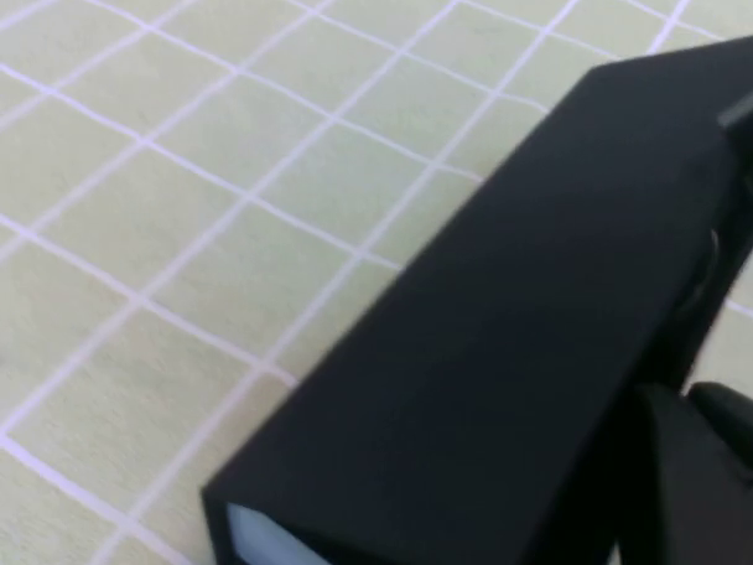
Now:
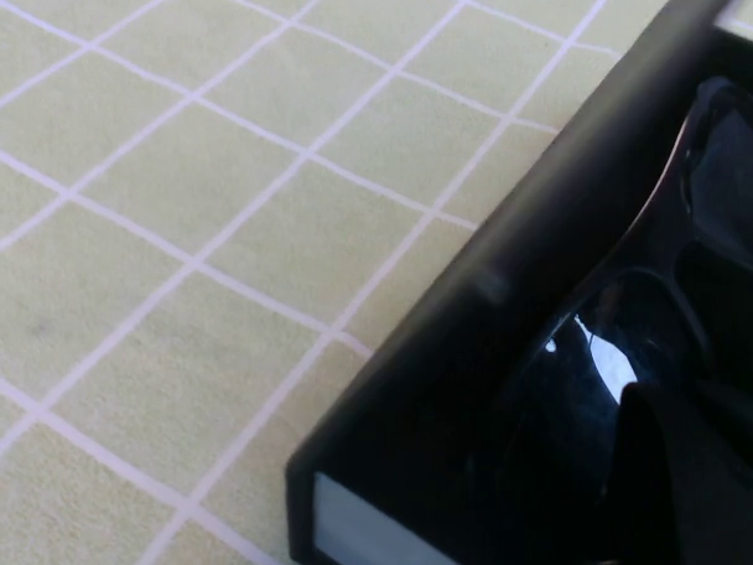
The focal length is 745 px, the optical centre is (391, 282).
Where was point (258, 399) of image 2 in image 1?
[193, 426]
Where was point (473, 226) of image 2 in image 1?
[397, 266]
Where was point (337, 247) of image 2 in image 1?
[272, 285]
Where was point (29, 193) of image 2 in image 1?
out of view
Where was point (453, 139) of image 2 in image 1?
[383, 184]
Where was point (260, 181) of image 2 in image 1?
[204, 223]
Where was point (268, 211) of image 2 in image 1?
[210, 251]
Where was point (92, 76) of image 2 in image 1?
[51, 120]
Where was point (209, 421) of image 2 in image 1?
[149, 446]
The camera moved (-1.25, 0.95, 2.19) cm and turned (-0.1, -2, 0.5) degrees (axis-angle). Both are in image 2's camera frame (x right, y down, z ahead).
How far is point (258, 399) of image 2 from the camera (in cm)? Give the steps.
Same point in image 1: (193, 426)
Lens distortion: small
Corrected for the turn = (193, 426) rotated by (0.1, 2, -0.5) degrees = (222, 425)
Disparity in x = 222 - 258 = -36 px
Pixels from centre = 222 - 391 = -169 px
Depth = (focal length · move right - pixels from centre · move ahead) / disparity = (745 · (-1.25) - (-169) · 2.19) / (-36) = (-931.25 - (-370.11)) / (-36) = -561.14 / (-36) = 15.6 cm
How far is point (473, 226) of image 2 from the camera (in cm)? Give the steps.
Same point in image 1: (397, 266)
Lens distortion: small
Corrected for the turn = (397, 266) rotated by (0.1, 2, -0.5) degrees = (423, 265)
Disparity in x = 423 - 473 = -50 px
Pixels from centre = 423 - 391 = 32 px
Depth = (focal length · move right - pixels from centre · move ahead) / disparity = (745 · (-1.25) - 32 · 2.19) / (-50) = (-931.25 - 70.08) / (-50) = -1001.33 / (-50) = 20.0 cm
